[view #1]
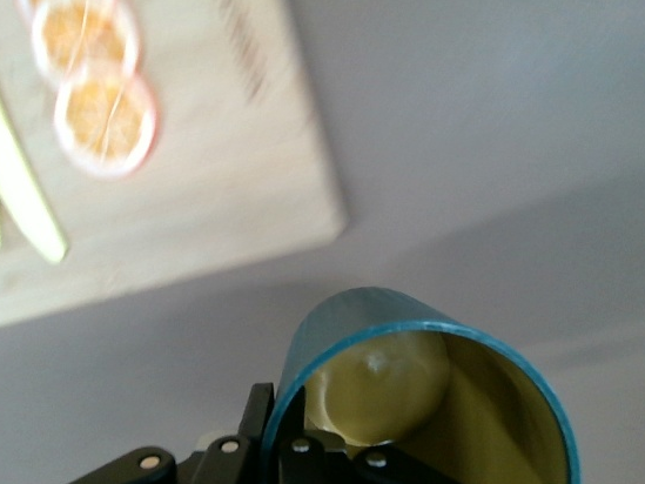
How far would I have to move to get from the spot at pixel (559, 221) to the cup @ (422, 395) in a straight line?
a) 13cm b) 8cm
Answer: a) 13cm
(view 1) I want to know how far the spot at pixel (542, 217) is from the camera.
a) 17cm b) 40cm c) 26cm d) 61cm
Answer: c) 26cm
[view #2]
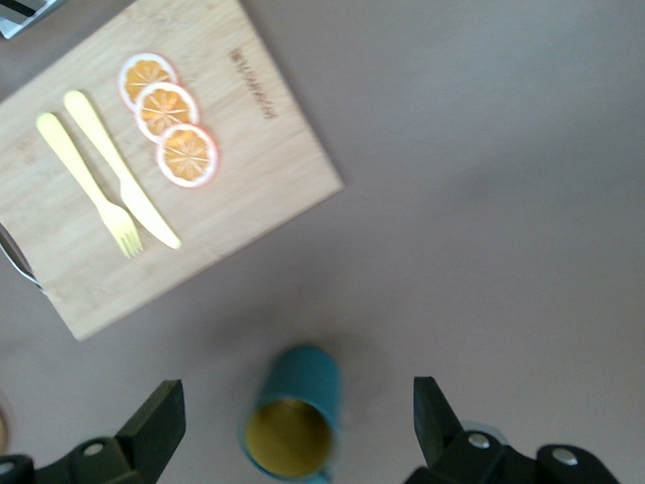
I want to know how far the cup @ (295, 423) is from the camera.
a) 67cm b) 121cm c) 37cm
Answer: c) 37cm
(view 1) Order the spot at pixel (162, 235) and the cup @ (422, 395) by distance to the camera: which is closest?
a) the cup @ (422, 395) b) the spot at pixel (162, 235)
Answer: a) the cup @ (422, 395)
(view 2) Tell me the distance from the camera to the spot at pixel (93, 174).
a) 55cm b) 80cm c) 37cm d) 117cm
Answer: c) 37cm
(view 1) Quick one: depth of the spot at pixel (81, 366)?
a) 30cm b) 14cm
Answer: a) 30cm
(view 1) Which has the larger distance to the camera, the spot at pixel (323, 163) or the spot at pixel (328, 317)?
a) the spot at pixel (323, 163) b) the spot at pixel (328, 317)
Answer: a) the spot at pixel (323, 163)
